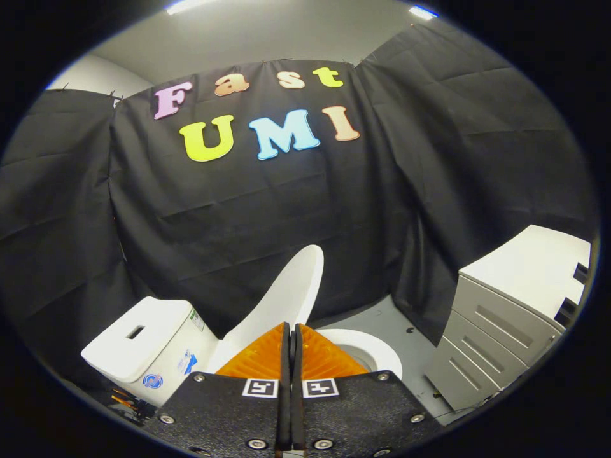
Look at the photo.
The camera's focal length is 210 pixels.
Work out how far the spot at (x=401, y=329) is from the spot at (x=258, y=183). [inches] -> roughly 45.2 in
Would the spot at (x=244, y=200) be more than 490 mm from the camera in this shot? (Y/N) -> Y
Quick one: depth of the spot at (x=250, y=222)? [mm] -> That's 1057 mm.
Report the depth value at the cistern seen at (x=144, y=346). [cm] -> Around 24.4 cm.
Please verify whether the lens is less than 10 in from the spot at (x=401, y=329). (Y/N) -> N
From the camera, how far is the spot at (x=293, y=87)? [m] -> 1.105 m from the camera.
